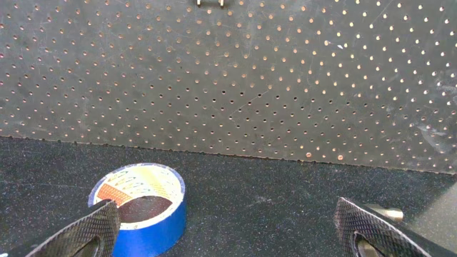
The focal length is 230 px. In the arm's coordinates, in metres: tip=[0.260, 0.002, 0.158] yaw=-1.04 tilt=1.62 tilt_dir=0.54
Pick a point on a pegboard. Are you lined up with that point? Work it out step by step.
Pegboard: at (311, 79)
Where the gripper would land, going straight down: below the picture
Offset right in the picture ≈ 0.100 m
Offset up in the picture ≈ 0.249 m
Picture right, in the arm's axes = (cos(yaw), sin(yaw)) = (cos(-1.04), sin(-1.04)) = (0.506, -0.862)
Picture up, in the arm's axes = (-sin(yaw), cos(yaw)) = (0.862, 0.506)
Move = offset right × picture right + offset up × picture up = 0.100 × (0.506, -0.862) + 0.249 × (0.862, 0.506) = (0.265, 0.040) m
Target = tip + move = (0.260, 0.002) + (0.265, 0.040) = (0.525, 0.042) m
Distance to move = √(0.265² + 0.040²) = 0.268 m
Lined up (within 0.02 m)? 0.268 ≥ 0.02, so no
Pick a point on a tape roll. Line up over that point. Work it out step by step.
Tape roll: at (145, 186)
Where the gripper would land, going straight down: below the picture
Offset right in the picture ≈ -0.102 m
Offset up in the picture ≈ 0.136 m
Picture right, in the arm's axes = (cos(yaw), sin(yaw)) = (cos(-1.04), sin(-1.04)) = (0.506, -0.862)
Picture up, in the arm's axes = (-sin(yaw), cos(yaw)) = (0.862, 0.506)
Move = offset right × picture right + offset up × picture up = -0.102 × (0.506, -0.862) + 0.136 × (0.862, 0.506) = (0.066, 0.157) m
Target = tip + move = (0.260, 0.002) + (0.066, 0.157) = (0.326, 0.159) m
Distance to move = √(0.066² + 0.157²) = 0.170 m
Lined up to begin with (within 0.02 m)? 0.170 ≥ 0.02, so no
